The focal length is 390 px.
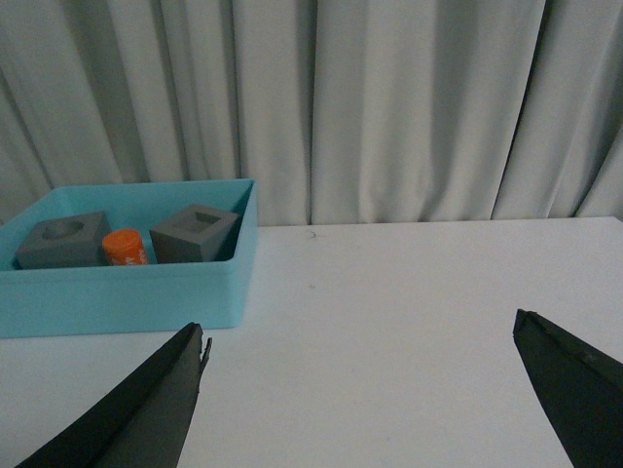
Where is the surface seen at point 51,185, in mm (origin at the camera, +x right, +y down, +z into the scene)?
(-441, -89, 647)

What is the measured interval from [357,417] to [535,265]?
14.93 inches

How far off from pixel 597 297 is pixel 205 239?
1.708 ft

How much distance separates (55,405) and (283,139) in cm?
44.6

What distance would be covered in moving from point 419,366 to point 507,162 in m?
0.400

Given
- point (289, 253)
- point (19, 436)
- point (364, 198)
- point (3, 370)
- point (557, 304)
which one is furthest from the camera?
point (364, 198)

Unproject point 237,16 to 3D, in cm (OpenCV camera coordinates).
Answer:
(-9.9, -29.0, 50.2)

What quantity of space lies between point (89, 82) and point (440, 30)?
0.507 m

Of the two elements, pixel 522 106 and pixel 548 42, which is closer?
pixel 548 42

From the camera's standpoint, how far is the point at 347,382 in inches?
15.91

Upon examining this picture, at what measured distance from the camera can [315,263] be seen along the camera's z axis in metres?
0.589

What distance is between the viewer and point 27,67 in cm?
52.6

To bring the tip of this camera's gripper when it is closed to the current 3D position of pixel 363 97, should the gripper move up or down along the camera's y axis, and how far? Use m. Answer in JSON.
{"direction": "up", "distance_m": 0.224}

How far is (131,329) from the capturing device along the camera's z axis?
1.517 feet

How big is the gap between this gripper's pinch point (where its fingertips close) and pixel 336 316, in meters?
0.399

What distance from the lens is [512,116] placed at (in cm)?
57.3

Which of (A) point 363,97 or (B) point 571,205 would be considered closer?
(A) point 363,97

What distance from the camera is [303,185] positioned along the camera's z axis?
656 millimetres

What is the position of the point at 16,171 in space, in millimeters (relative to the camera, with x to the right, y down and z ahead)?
(-492, -112, 636)

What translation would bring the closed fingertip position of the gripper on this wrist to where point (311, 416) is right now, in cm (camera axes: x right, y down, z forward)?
(-0.9, 14.9, 27.1)

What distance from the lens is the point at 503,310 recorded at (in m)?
0.495

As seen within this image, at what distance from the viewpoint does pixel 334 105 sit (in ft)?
1.845

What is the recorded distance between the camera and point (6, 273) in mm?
406

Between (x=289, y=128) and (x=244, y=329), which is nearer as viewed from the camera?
(x=244, y=329)

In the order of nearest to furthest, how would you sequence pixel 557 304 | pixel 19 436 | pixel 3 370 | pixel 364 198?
pixel 19 436 → pixel 3 370 → pixel 557 304 → pixel 364 198

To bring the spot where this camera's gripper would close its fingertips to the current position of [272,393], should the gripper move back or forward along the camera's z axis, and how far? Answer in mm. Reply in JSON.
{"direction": "forward", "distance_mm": 294}

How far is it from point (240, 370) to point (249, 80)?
15.37 inches
